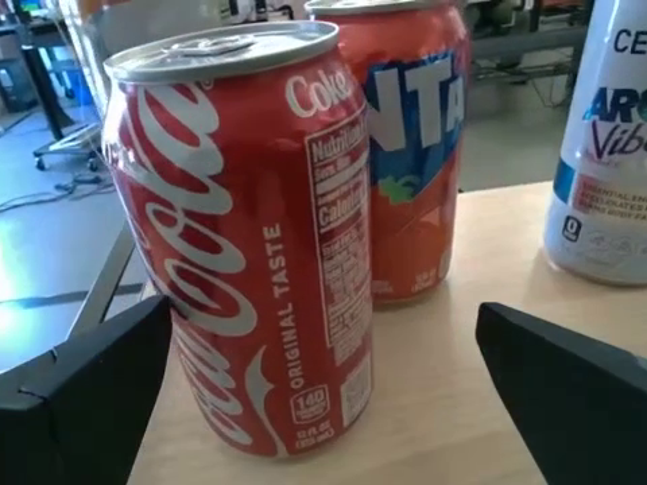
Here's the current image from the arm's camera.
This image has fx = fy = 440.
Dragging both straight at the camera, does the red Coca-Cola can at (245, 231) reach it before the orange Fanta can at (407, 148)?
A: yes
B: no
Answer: A
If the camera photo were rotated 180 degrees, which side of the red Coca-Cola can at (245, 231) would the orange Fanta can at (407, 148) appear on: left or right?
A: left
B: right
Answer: A
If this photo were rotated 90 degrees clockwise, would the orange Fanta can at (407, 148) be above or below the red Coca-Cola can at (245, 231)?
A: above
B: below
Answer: B
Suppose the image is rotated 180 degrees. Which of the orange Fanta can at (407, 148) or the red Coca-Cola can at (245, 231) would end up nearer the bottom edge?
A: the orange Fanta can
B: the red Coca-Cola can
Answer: A
